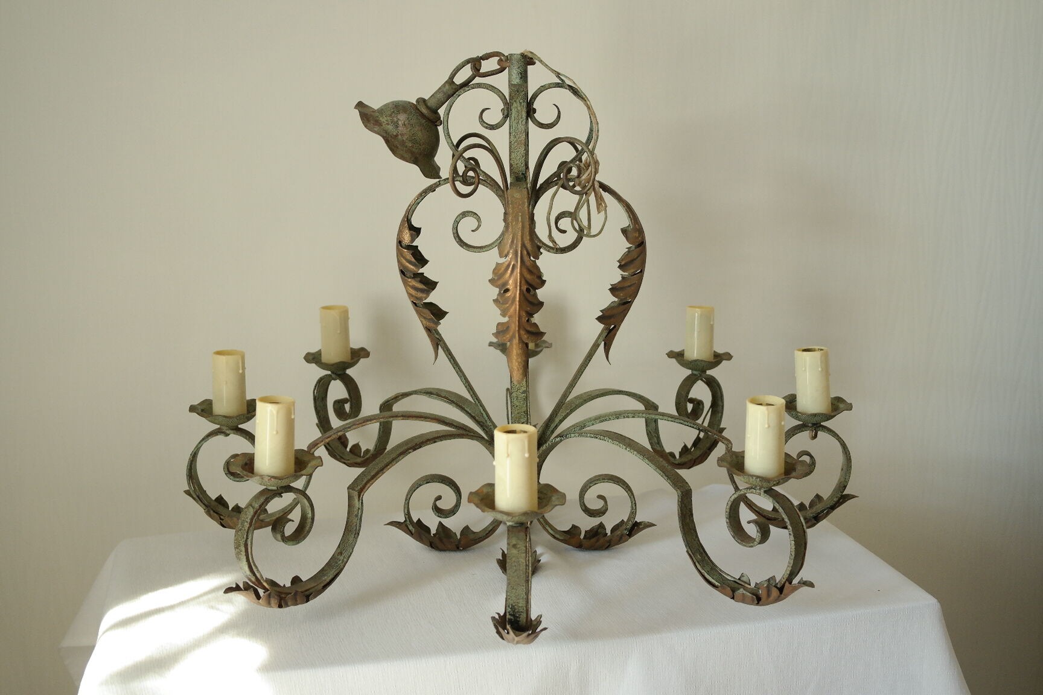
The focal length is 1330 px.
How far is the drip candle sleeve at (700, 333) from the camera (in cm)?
138.9
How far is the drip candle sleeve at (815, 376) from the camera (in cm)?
120.6
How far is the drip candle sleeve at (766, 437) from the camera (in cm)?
102.4
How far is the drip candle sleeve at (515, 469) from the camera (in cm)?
94.9
